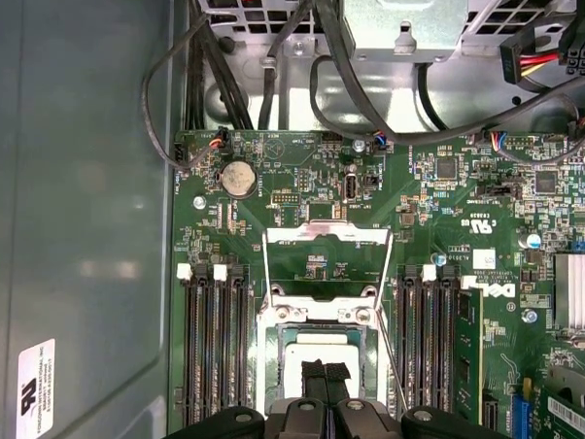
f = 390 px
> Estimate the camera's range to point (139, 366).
8 in
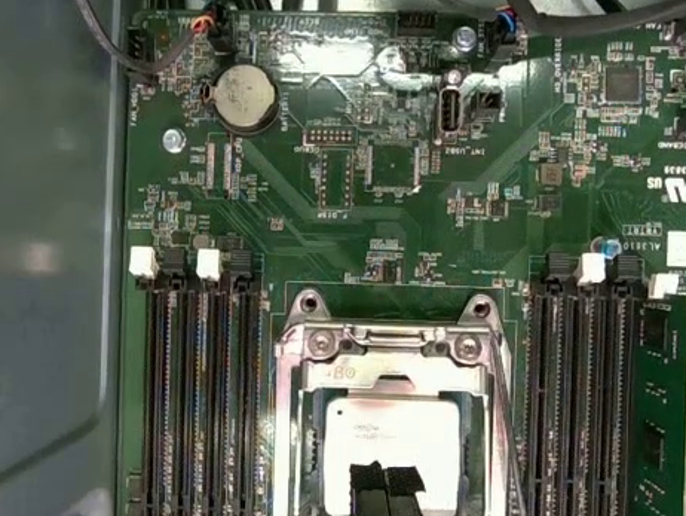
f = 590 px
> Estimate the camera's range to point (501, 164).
8 in
